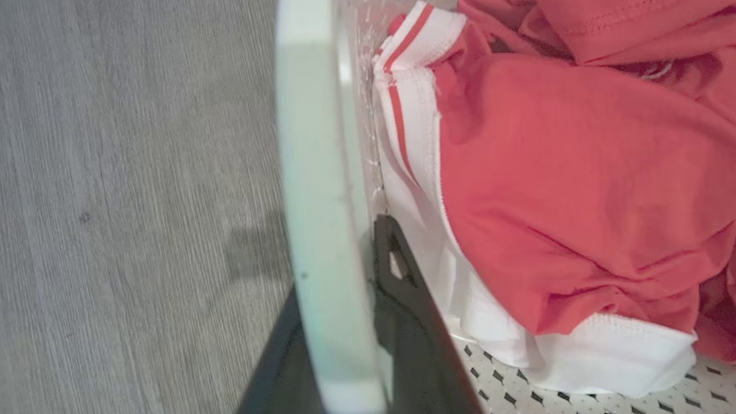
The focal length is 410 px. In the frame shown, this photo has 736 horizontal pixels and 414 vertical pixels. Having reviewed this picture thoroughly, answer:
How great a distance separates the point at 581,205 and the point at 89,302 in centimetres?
42.0

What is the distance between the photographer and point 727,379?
0.175 metres

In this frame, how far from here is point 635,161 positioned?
0.149m

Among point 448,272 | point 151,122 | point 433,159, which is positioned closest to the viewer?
point 433,159

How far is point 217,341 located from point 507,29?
0.357m

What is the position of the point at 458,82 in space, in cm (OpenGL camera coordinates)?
(3.7, 5.0, -16.0)

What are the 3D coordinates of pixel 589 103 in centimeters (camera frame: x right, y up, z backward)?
(8.3, 3.9, -14.7)

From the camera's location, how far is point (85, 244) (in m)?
0.378

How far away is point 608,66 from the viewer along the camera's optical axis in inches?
5.90

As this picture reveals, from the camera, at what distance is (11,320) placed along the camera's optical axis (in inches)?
14.99

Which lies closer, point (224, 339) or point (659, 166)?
point (659, 166)

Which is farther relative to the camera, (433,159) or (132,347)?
(132,347)

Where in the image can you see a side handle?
[317, 139]

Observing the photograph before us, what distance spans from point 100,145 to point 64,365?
0.210 m

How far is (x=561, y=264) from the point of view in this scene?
15.9 centimetres

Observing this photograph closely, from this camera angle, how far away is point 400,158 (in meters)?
0.149

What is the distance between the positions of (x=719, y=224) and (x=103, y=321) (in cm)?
45.7

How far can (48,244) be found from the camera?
14.86 inches
